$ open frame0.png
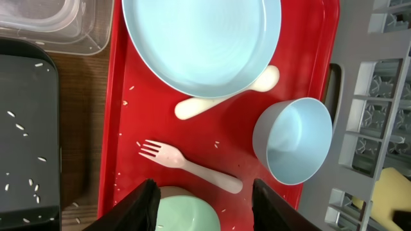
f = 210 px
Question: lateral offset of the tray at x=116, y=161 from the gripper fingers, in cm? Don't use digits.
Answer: left: ten centimetres

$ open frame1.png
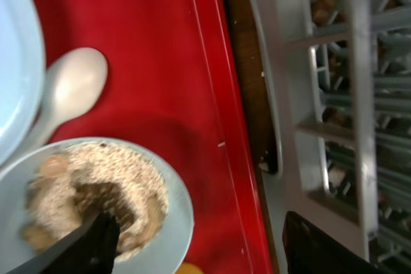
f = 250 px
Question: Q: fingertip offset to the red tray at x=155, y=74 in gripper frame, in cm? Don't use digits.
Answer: left: three centimetres, up: three centimetres and forward: eleven centimetres

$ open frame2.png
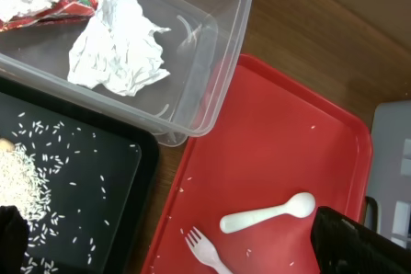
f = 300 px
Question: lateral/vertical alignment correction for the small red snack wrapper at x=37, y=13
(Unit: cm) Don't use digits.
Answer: left: fourteen centimetres and up: three centimetres

